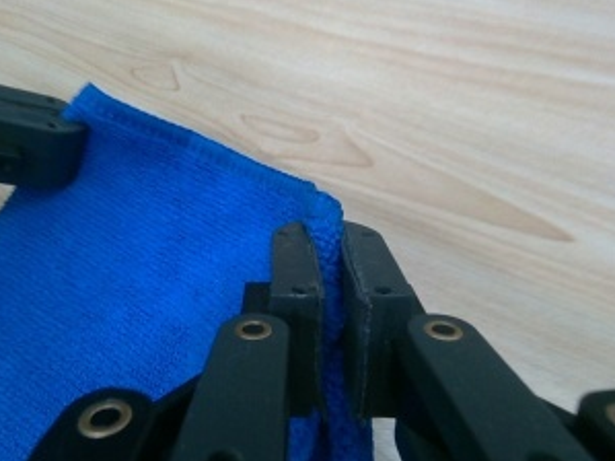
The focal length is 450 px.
Which has the lower depth value, the spot at (x=410, y=167) or the spot at (x=153, y=330)?
Answer: the spot at (x=153, y=330)
how far apart the spot at (x=410, y=167) and the spot at (x=445, y=66)
Answer: 2.3in
Less than 3in between the lens and the spot at (x=467, y=202)?
Answer: no
What is the direct line distance between the spot at (x=153, y=330) and the spot at (x=467, y=202)?
Answer: 4.5in
Please tell me the depth of the spot at (x=511, y=213) as seen from the camera.
Answer: 6.2in
Please tell me whether the spot at (x=445, y=66) or the spot at (x=472, y=231) is farther from the camera.
Answer: the spot at (x=445, y=66)
